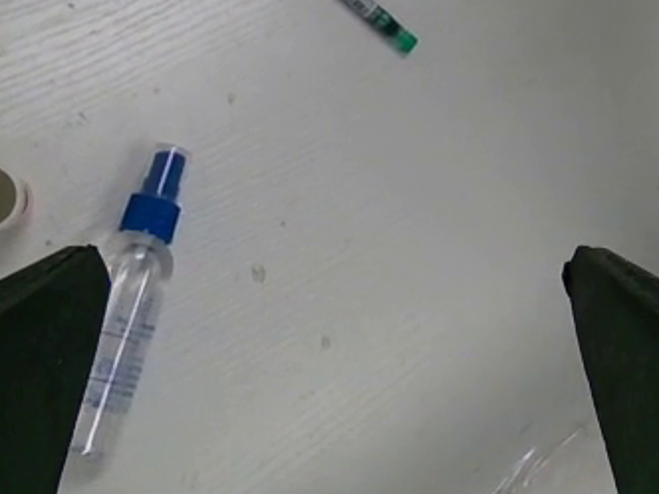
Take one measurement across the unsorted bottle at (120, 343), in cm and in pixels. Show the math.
True size ~ 12.9 cm
Opposite edges: (92, 457), (170, 145)
Size in pixels = sqrt((170 - 92)**2 + (457 - 145)**2) = 322 px
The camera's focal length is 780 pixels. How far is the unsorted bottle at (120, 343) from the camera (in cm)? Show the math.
Distance from the camera = focal length * true size / size in pixels = 780 * 12.9 / 322 = 31.2 cm
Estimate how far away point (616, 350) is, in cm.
12.5
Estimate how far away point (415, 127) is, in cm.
40.8
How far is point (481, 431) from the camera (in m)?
0.396
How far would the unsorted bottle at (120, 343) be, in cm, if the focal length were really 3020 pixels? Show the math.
Distance from the camera = focal length * true size / size in pixels = 3020 * 12.9 / 322 = 121.0 cm
